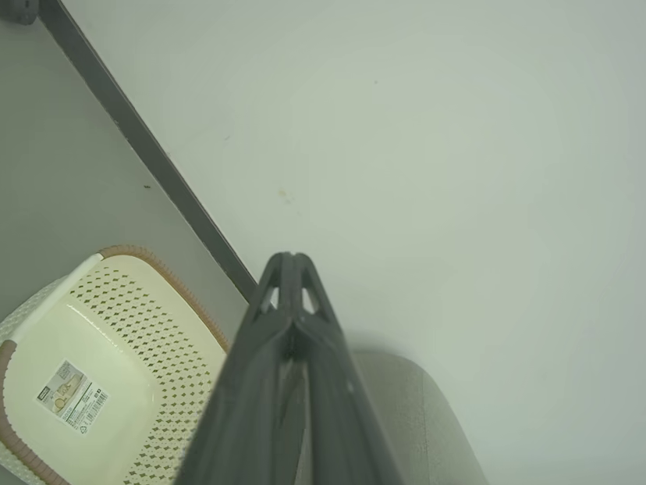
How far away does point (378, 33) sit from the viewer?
20.17 inches

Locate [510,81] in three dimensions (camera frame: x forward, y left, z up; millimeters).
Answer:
(523, -247, 212)

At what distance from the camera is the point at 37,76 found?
51.7 centimetres

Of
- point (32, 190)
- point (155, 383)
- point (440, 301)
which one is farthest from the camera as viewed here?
point (440, 301)

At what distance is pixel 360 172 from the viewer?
623 millimetres

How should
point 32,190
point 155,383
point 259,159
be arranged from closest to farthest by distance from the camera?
point 32,190, point 155,383, point 259,159

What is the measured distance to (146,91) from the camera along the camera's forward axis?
59.5 centimetres

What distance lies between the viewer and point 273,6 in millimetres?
509

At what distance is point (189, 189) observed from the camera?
68.7 centimetres

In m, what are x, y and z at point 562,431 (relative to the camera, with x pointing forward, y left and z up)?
(0.879, -0.541, -0.429)

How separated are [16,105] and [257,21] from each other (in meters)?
0.352

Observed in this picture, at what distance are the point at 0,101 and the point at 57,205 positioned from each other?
0.152 m

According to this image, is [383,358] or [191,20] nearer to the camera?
[191,20]

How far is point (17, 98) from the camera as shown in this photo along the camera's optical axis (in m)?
0.481

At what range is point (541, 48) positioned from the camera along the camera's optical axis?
0.496 m

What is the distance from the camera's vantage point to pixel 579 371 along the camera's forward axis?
0.770 m

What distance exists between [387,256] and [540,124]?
0.304 metres

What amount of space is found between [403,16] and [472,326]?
55.3 cm

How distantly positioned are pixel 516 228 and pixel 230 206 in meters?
0.485

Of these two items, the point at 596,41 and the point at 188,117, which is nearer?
the point at 596,41

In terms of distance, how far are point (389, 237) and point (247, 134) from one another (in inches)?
11.79

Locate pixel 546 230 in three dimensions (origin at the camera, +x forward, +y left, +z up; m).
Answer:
(0.628, -0.352, 0.018)

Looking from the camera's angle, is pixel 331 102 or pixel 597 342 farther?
pixel 597 342
